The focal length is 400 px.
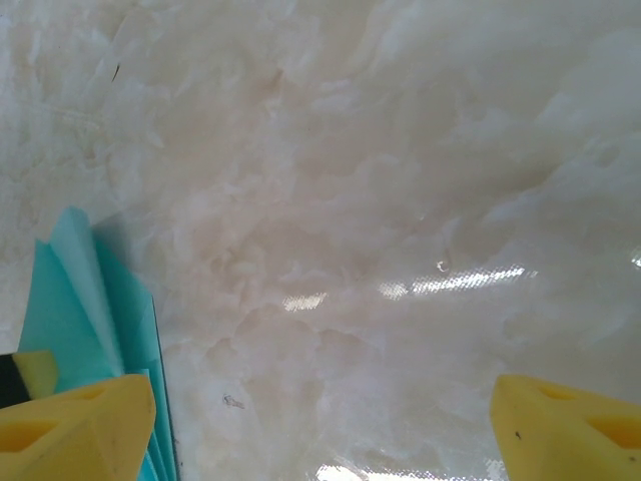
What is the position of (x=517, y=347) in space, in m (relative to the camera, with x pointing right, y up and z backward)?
(0.065, -0.034, -0.129)

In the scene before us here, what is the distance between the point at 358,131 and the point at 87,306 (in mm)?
186

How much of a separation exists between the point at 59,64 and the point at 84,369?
0.209 metres

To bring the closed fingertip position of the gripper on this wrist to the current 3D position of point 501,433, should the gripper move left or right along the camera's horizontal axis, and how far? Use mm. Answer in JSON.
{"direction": "right", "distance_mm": 41}

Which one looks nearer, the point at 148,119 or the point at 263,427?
the point at 263,427

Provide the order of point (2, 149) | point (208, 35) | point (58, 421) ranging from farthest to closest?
point (2, 149) > point (208, 35) > point (58, 421)

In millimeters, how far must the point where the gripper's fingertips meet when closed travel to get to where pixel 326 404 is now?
77

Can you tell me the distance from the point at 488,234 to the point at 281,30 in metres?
0.129

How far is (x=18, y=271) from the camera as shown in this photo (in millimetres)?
298

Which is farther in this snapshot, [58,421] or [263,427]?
[263,427]

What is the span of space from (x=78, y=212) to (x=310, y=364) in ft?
0.584

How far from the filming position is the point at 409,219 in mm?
148

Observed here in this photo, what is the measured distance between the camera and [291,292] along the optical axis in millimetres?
173

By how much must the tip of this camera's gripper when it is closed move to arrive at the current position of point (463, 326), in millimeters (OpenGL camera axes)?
(49, 7, -44)

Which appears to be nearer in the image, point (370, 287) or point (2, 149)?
point (370, 287)

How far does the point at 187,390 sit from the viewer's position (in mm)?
204

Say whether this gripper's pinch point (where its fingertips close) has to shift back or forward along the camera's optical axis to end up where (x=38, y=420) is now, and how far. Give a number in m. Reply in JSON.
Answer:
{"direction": "back", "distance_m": 0.023}

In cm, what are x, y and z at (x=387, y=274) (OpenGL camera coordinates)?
(2.5, -1.1, -15.1)

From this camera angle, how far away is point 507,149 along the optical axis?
5.17 inches

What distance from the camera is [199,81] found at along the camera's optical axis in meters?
0.204

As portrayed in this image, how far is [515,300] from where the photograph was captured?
0.424 ft

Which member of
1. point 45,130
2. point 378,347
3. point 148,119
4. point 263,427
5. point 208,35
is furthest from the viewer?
point 45,130

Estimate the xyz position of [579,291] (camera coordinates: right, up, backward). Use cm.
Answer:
(8.0, -1.4, -12.0)

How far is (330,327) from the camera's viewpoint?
163 mm

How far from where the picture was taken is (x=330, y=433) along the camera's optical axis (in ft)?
0.533

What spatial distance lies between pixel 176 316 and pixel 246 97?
0.118m

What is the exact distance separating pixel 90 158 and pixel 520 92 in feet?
0.811
